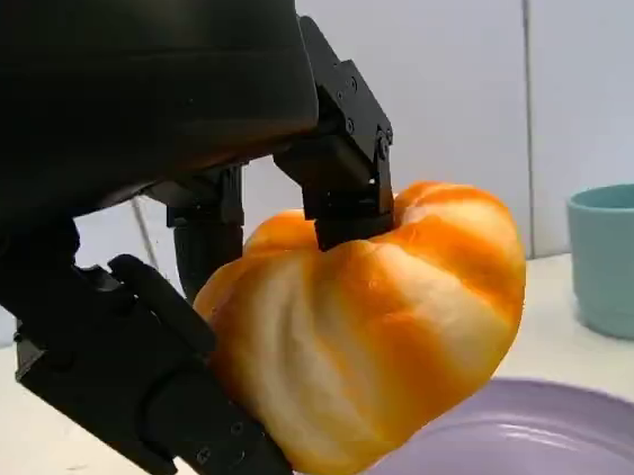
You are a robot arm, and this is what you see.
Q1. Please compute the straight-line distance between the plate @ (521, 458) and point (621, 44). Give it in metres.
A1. 0.356m

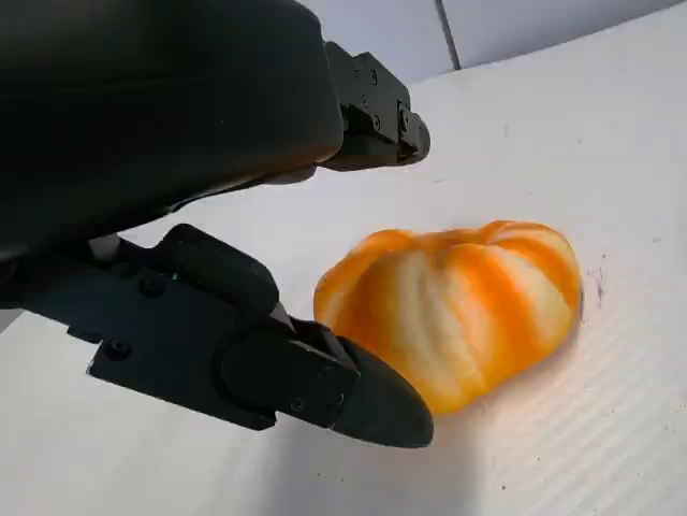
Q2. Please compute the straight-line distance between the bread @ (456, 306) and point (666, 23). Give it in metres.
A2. 0.339m

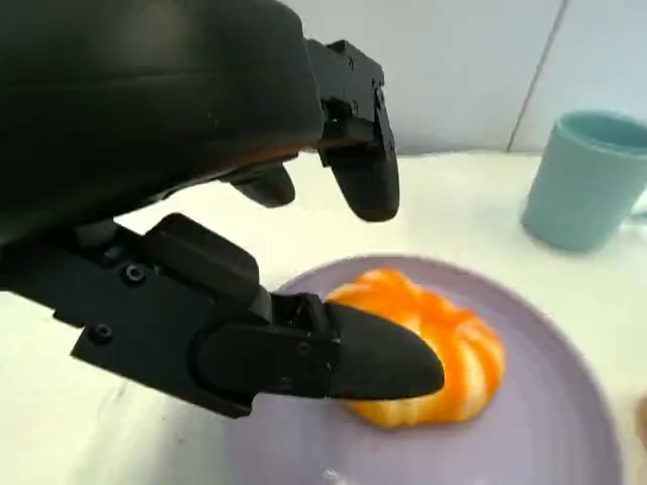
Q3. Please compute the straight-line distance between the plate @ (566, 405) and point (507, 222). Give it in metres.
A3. 0.181m

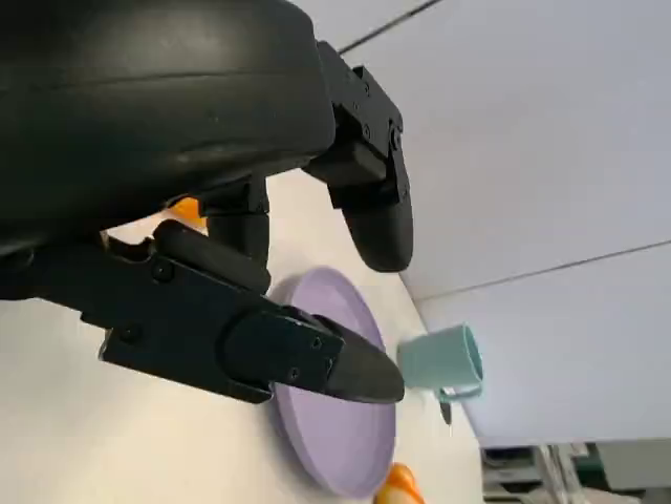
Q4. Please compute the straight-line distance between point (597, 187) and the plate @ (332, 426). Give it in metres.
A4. 0.429m

